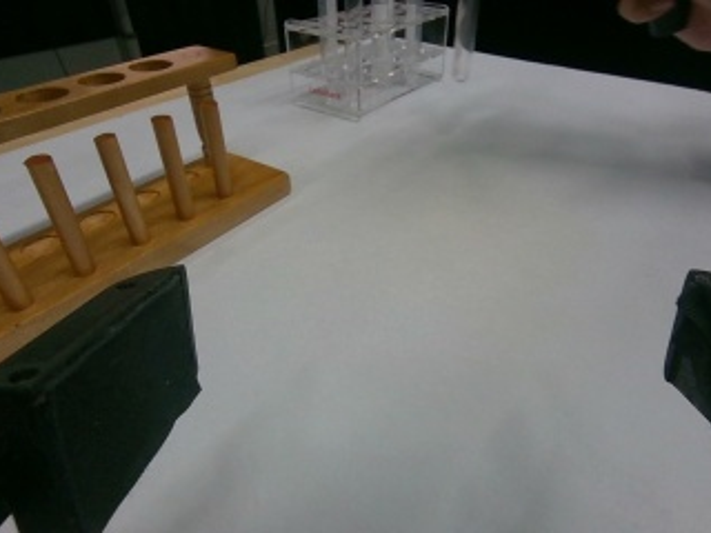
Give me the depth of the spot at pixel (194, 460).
17.8 cm
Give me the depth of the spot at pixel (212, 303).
24.5 cm
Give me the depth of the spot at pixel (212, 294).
25.1 cm
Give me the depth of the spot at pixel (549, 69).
55.3 cm
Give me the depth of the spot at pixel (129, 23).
165.1 cm
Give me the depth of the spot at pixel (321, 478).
17.0 cm
